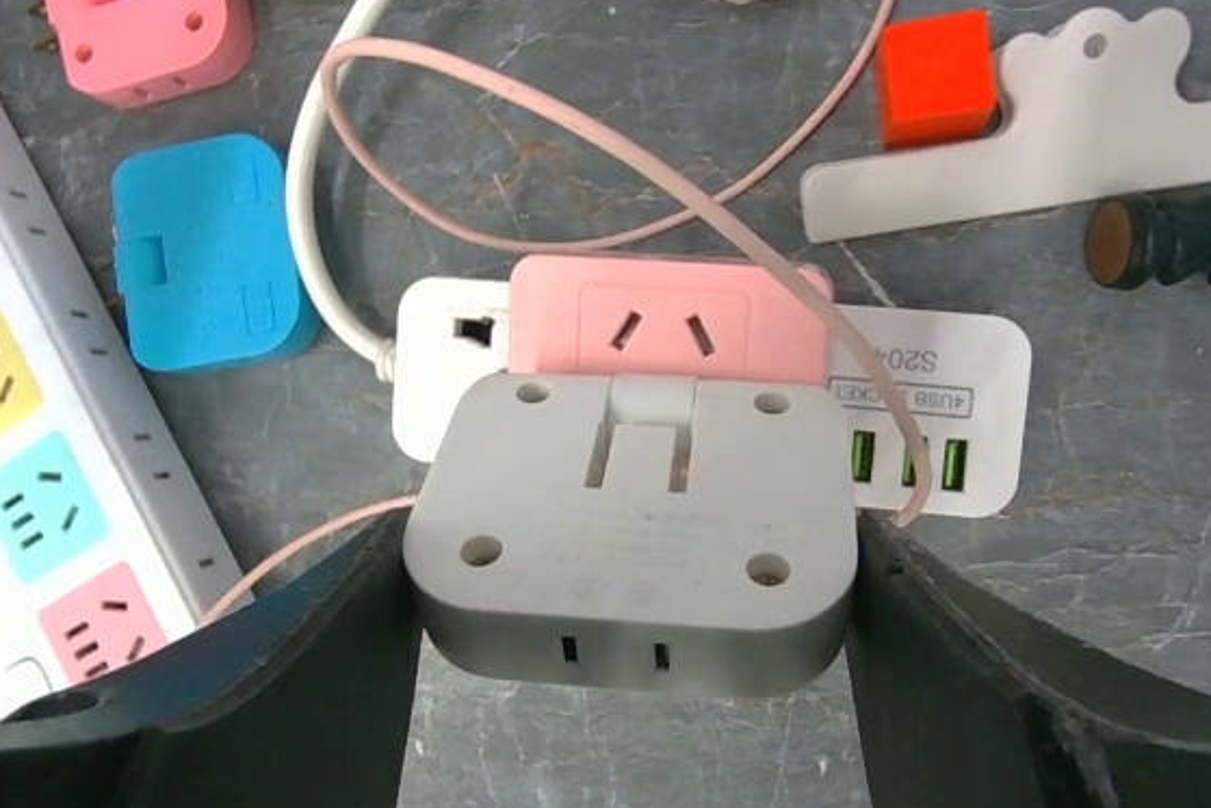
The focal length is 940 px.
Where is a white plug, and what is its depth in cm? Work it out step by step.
Pixel: (627, 551)
Endpoints: (410, 515), (853, 547)
Apparent span = √((853 − 410)² + (547 − 515)²) = 444 px
Actual span ≈ 6.3 cm
Depth = focal length × actual span ÷ apparent span = 940 × 6.3 ÷ 444 = 13.3 cm
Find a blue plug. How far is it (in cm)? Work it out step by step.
Pixel: (219, 306)
Endpoints: (186, 143), (230, 364)
Apparent span = √((230 − 186)² + (364 − 143)²) = 225 px
Actual span ≈ 6.6 cm
Depth = focal length × actual span ÷ apparent span = 940 × 6.6 ÷ 225 = 27.6 cm
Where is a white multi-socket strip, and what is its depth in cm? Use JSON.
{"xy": [27, 475], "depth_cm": 26.5}
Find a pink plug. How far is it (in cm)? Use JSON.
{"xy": [154, 24], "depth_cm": 27.1}
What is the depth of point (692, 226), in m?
0.265
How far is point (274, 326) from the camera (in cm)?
26.7
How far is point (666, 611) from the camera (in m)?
0.123
